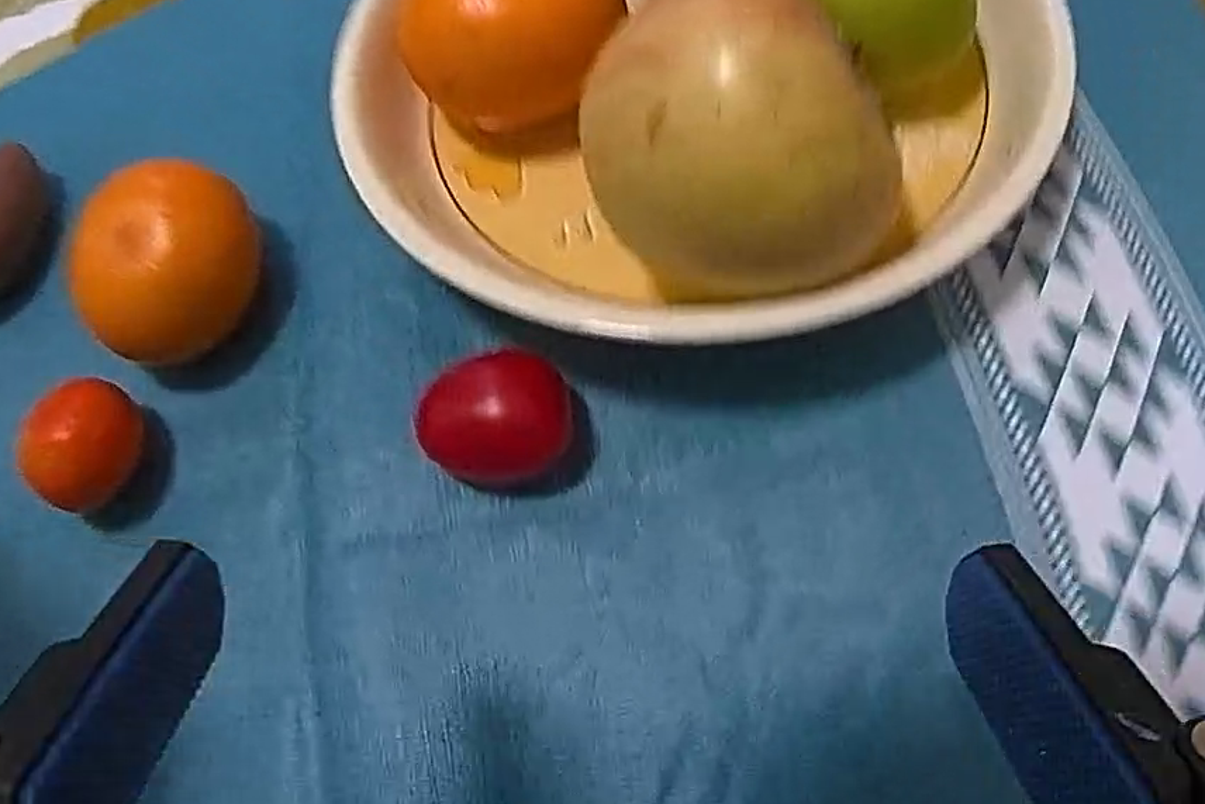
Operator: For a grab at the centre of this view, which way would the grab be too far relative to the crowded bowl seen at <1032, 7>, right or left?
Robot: Left.
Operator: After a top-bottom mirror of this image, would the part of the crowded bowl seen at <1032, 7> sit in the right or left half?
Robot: Right.
